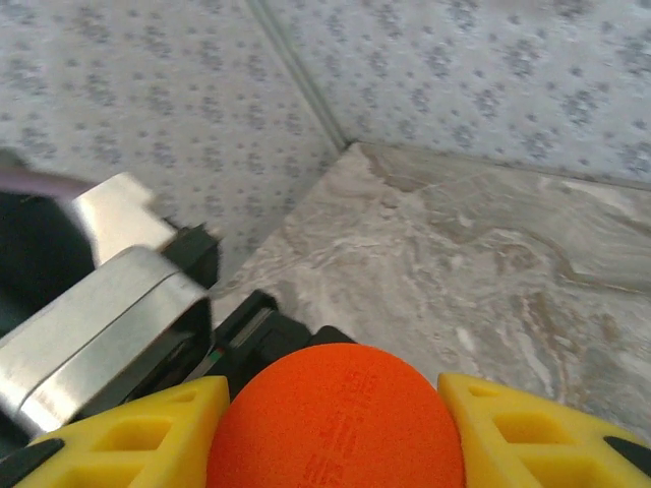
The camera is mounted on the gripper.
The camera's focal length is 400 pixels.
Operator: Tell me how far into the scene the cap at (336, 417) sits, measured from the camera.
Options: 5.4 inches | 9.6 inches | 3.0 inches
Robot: 3.0 inches
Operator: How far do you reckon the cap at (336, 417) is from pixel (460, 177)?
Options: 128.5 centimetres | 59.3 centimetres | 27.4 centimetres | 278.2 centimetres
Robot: 59.3 centimetres
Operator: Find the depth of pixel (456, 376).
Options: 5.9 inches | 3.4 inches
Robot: 3.4 inches
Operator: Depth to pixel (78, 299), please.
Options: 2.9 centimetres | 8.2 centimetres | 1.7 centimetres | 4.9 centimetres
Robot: 8.2 centimetres
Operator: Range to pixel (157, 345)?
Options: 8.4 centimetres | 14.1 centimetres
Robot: 8.4 centimetres
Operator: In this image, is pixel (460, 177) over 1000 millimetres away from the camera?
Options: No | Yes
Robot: No
